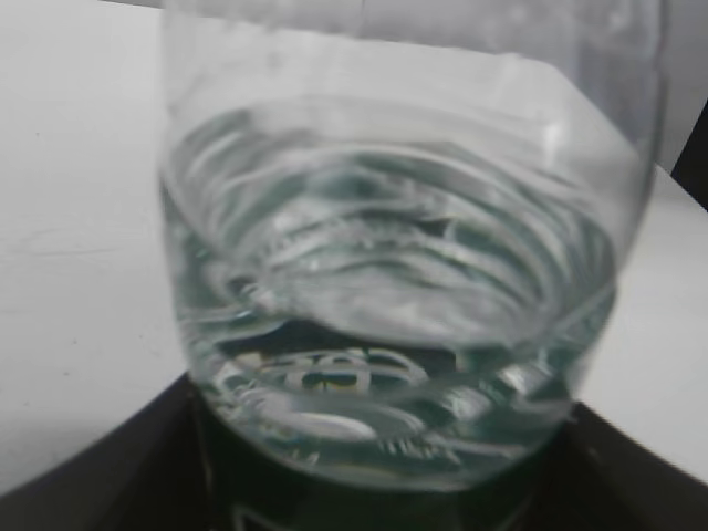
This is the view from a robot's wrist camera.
How far is point x=115, y=282 away from point x=158, y=202? (Unit: mm) A rough figure will do. Digits only. -> 53
I'd like to know the distance between point x=6, y=300 and point x=138, y=271. (Unit: mm) A rough figure will do. Digits only. -> 38
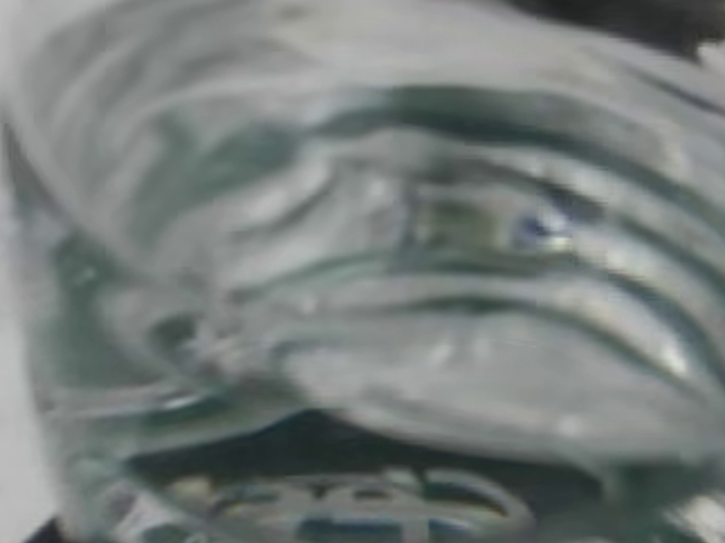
How far is point x=279, y=476 away from point x=349, y=411? (Unit: mm) A rough figure will do. Digits only. -> 20
I'd like to know the distance between point x=7, y=346 and point x=46, y=270. (Unit: mm) A rough figure will do. Digits only. -> 26
